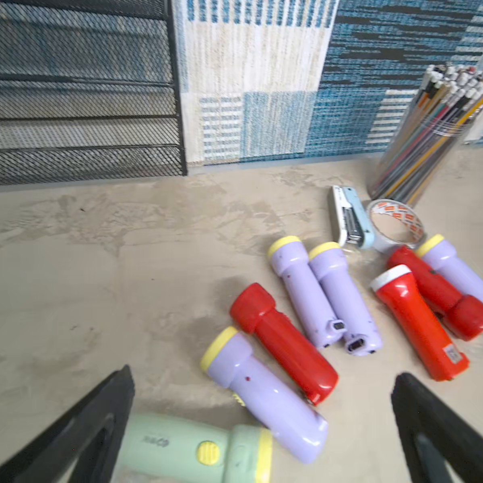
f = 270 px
**To get the lilac flashlight at (297, 426) onto the red flashlight at (254, 312), is the required image direction down or up?**
up

**Considering the gripper fingers open to 80mm, is the red flashlight at (254, 312) too wide to fit between them? (Y/N)**
N

